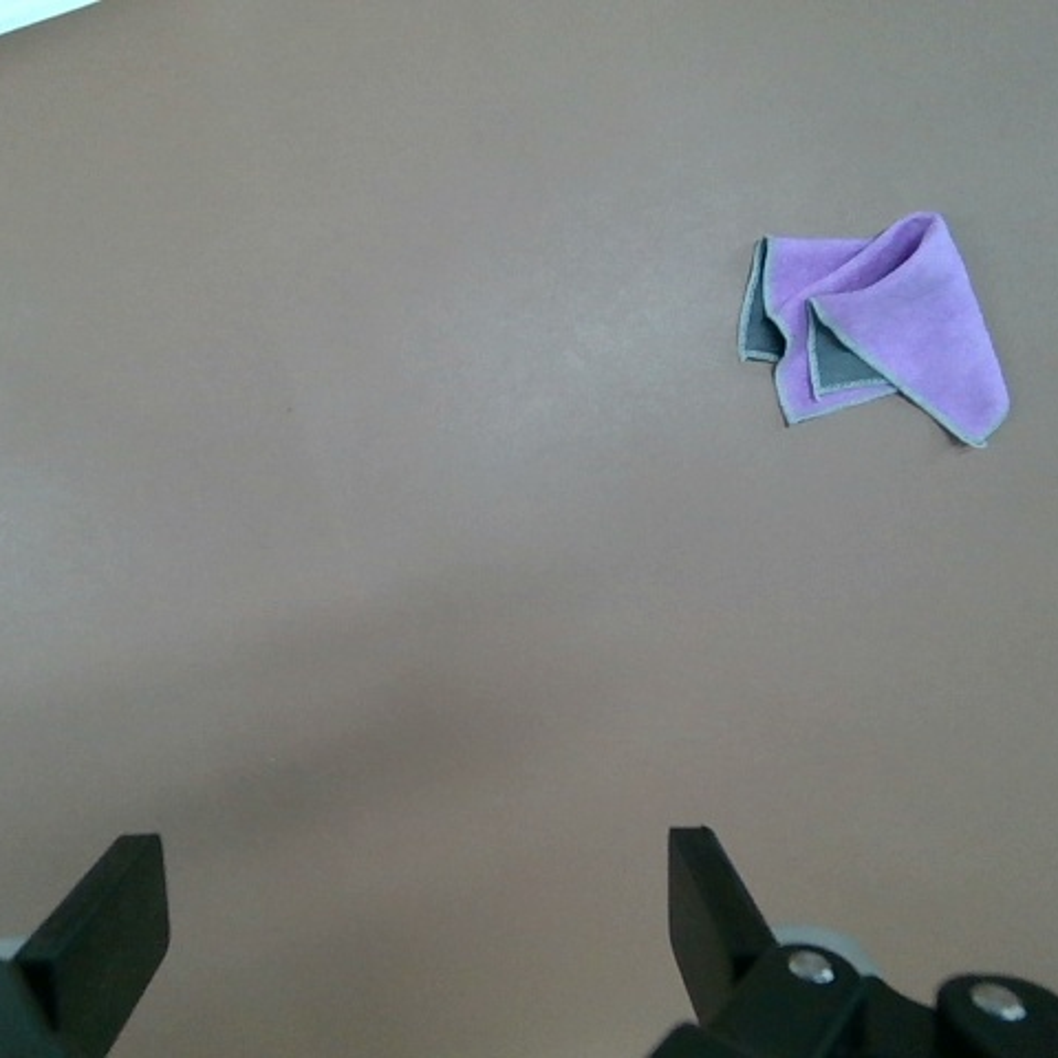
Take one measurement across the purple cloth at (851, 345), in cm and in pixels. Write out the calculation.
Real size ≈ 15.4 cm
Edge pixels: (760, 359), (984, 325)
Size in the image = √((984 − 760)² + (359 − 325)²) = 227 px
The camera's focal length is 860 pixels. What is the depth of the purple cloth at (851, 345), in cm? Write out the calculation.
Depth = focal length × real size / size in the image = 860 × 15.4 / 227 = 58.3 cm
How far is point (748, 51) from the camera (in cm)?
58.2
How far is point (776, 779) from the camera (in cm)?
62.5
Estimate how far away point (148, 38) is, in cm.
59.3
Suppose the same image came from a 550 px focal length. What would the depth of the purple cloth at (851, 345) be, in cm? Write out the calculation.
Depth = focal length × real size / size in the image = 550 × 15.4 / 227 = 37.3 cm
